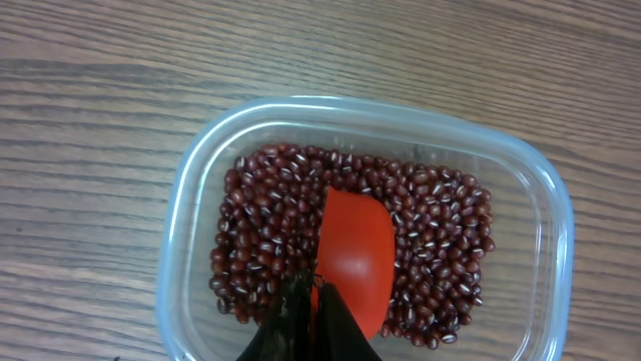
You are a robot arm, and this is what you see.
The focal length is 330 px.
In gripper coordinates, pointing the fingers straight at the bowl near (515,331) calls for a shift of 12.5 cm to the right and 10.1 cm down.
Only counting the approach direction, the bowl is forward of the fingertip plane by 7.5 cm.
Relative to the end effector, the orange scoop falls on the right.
